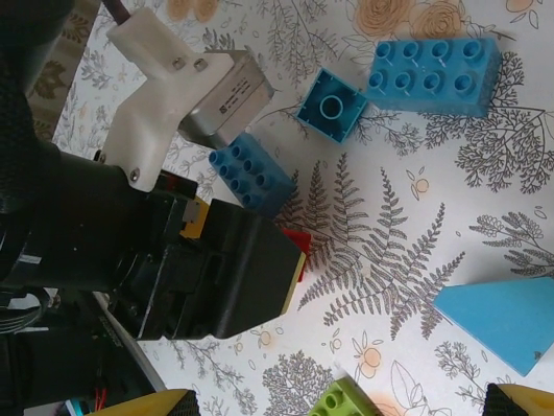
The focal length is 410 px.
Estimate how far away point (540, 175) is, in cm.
19.1
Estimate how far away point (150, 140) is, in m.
0.167
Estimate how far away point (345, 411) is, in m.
0.229
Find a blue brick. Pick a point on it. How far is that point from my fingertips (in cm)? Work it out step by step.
Where the fingertips would meet: at (342, 406), depth ≈ 9.3 cm
Blue brick: at (446, 75), depth ≈ 20.0 cm
Ahead = object depth - fingertip depth = 20.0 - 9.3 = 10.7 cm
Right of the fingertips ≈ 5.3 cm
Down from the fingertips ≈ -12.2 cm
Straight-line distance = √(ahead² + right² + down²) = √(10.7² + 5.3² + (-12.2)²) = 17.1 cm
